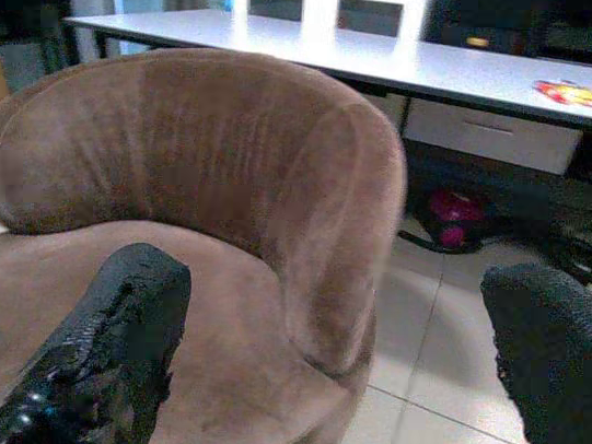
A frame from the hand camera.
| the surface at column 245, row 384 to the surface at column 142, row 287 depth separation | 54 centimetres |
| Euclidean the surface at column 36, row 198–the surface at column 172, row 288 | 93 centimetres |
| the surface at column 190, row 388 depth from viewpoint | 60 centimetres |
